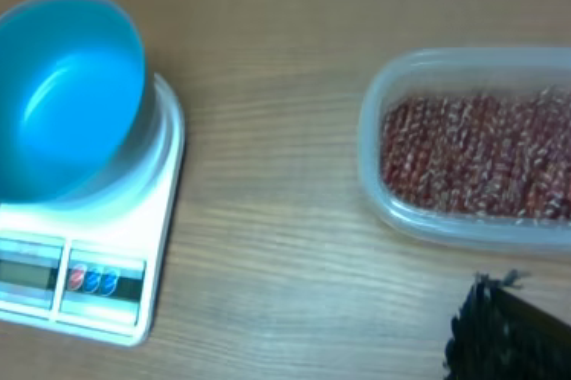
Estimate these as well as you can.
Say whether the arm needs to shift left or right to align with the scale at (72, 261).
left
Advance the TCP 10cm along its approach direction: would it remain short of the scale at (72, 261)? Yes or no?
yes
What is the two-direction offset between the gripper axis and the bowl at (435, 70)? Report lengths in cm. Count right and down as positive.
[13.7, 3.1]
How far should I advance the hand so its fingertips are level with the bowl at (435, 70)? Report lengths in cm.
23.6
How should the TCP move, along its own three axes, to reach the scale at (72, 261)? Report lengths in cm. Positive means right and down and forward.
[-12.0, 18.9, 23.6]
